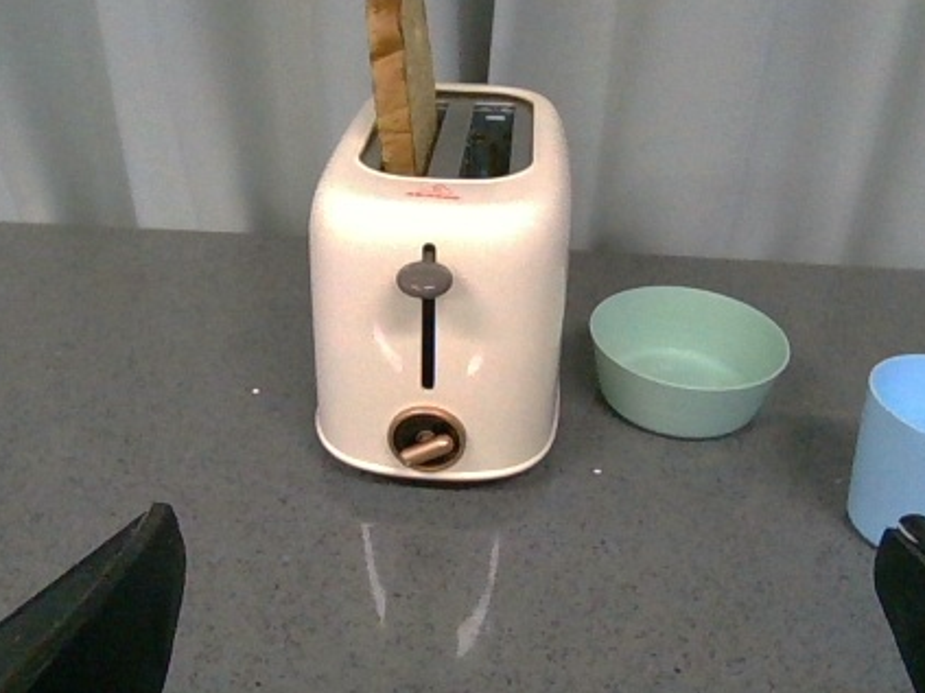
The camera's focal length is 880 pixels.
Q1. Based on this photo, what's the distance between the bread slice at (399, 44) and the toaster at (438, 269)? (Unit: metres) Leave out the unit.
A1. 0.122

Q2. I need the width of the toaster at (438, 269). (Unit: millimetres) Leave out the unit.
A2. 121

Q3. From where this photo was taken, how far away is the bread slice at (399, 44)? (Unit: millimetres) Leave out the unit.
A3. 422

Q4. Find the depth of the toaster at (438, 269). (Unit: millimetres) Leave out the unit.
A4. 381

